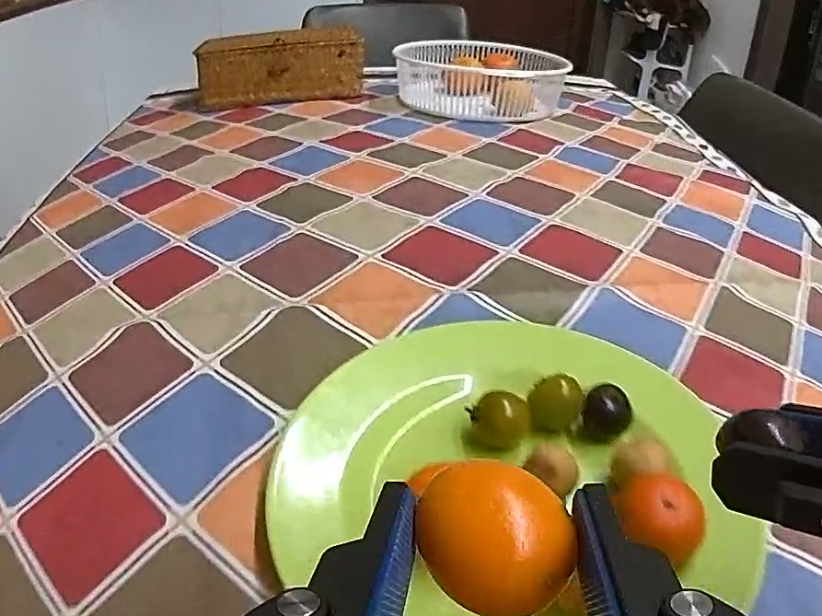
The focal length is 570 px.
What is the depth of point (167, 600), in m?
0.189
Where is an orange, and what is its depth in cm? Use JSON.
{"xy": [497, 541], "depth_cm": 10.4}
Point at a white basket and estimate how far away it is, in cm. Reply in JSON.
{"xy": [517, 92], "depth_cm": 70.0}
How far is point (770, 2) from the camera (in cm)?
141.2
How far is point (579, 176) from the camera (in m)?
0.580
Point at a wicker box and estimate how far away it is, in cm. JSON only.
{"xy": [293, 63], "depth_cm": 70.5}
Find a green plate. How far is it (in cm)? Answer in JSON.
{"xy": [389, 412], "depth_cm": 27.2}
